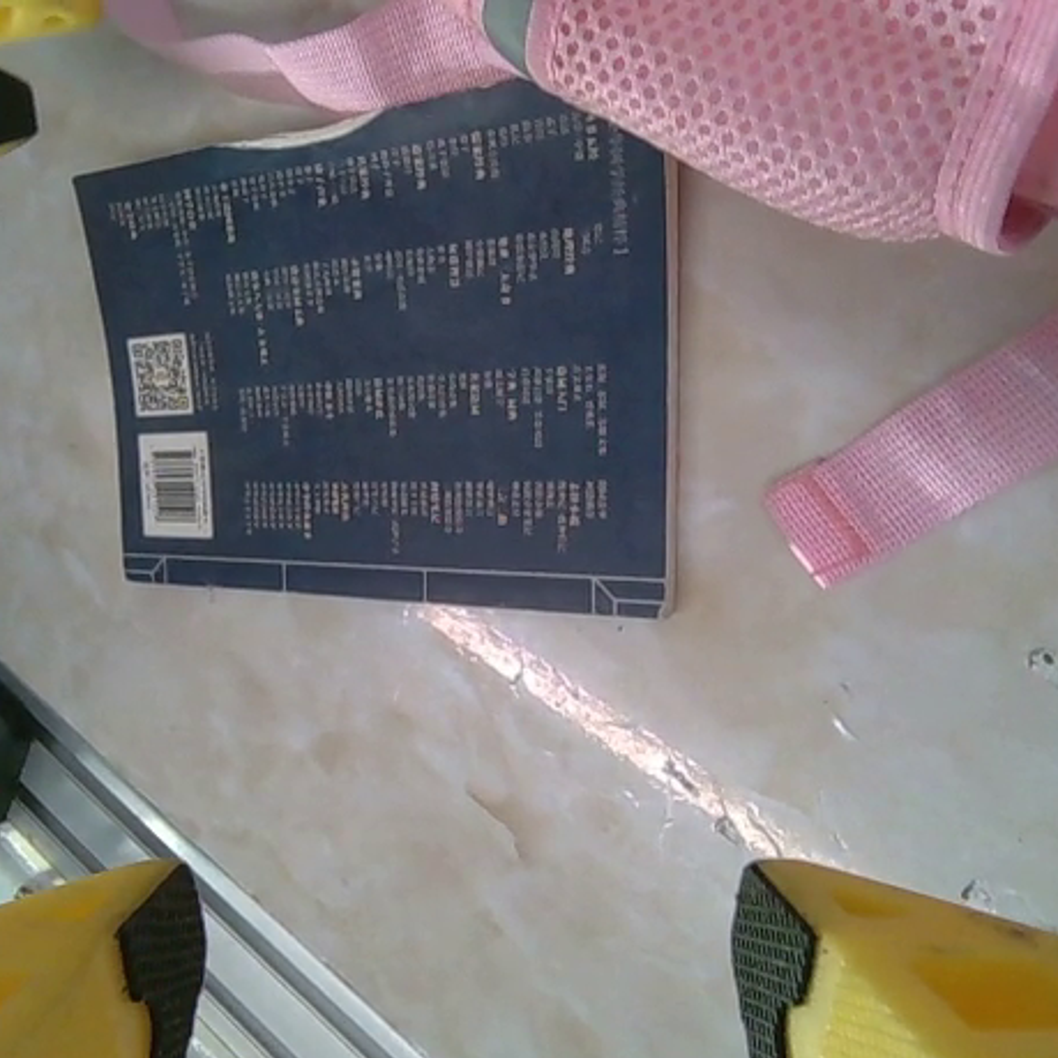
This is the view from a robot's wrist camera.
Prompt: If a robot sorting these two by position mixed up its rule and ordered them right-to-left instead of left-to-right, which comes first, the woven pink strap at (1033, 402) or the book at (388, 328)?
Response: The woven pink strap

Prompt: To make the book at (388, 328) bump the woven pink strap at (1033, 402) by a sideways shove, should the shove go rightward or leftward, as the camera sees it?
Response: Rightward

